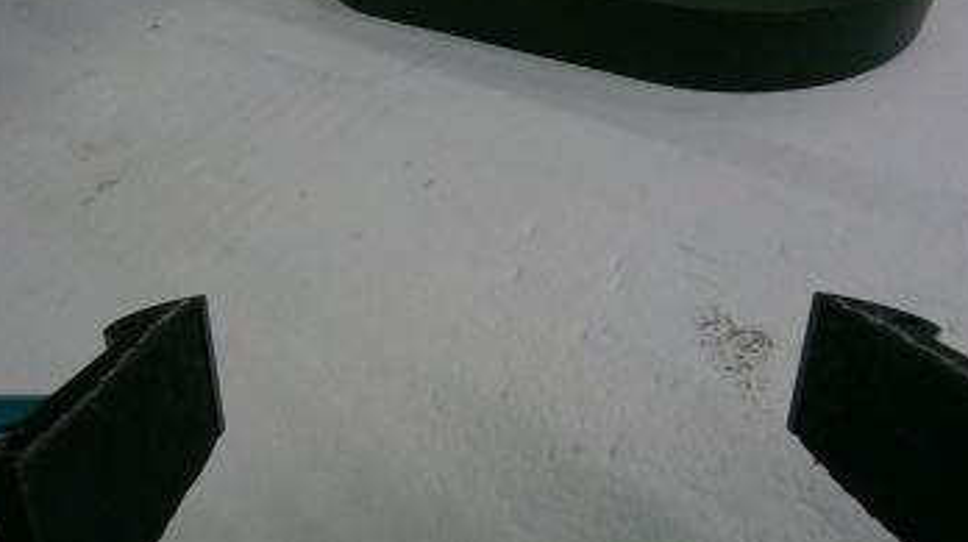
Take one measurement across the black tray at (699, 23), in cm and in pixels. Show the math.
Physical span ≈ 19.4 cm
Opposite edges: (424, 26), (919, 26)
Span in pixels = 919 − 424 = 495 px
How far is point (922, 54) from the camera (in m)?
0.223
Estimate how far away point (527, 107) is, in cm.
23.1
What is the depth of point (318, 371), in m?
0.160
